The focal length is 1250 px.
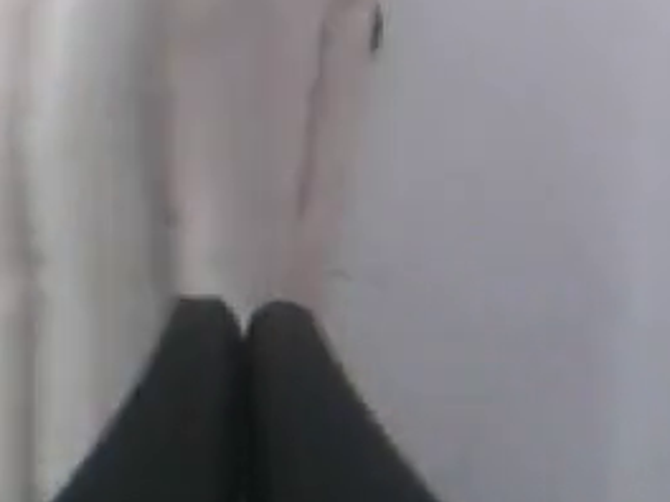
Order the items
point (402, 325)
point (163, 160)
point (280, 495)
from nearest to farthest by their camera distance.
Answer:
point (280, 495) < point (163, 160) < point (402, 325)

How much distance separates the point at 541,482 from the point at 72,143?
0.611ft

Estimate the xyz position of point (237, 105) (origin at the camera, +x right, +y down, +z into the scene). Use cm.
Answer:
(-1.2, -1.8, 15.3)

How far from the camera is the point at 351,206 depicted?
30.7 cm

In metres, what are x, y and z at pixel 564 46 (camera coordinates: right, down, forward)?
(0.061, -0.054, 0.332)

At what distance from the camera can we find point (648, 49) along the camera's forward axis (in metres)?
0.337

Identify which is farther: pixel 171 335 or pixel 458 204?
pixel 458 204

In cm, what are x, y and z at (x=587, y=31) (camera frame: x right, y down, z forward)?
(6.7, -5.8, 33.5)

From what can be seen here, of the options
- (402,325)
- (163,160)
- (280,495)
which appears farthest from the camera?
(402,325)

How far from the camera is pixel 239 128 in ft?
0.503

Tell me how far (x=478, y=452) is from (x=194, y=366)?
202 millimetres

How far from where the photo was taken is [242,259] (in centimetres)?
15.2

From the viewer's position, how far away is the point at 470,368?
0.992ft

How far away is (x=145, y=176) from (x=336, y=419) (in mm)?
56

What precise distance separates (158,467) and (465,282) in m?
0.224

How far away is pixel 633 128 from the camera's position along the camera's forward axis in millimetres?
329

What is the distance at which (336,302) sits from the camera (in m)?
0.299

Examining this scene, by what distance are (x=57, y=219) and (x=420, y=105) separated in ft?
0.617

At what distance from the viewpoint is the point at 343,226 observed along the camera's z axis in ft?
1.001

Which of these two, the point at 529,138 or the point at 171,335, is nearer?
the point at 171,335

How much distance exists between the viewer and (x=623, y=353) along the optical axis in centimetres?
31.1

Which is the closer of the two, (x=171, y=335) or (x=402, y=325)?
(x=171, y=335)

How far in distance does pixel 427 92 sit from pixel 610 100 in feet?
0.160
